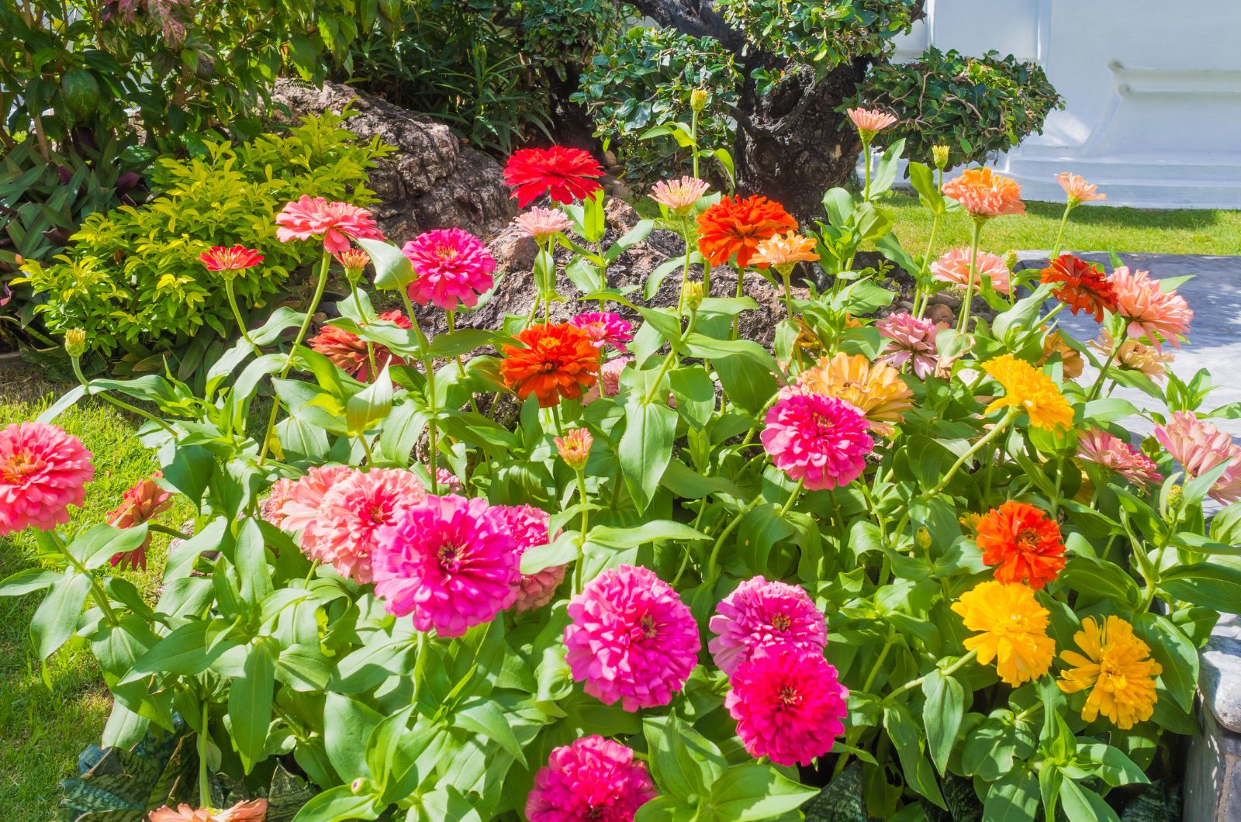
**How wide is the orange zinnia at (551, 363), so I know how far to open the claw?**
The orange zinnia at (551, 363): about 3 inches.

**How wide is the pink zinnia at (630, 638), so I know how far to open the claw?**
The pink zinnia at (630, 638): about 3 inches.

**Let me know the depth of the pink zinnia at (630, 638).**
I'd say 36 inches.

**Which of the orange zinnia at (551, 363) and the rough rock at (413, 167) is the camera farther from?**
I think the rough rock.

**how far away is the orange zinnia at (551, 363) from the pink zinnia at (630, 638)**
Around 9 inches, point to point.

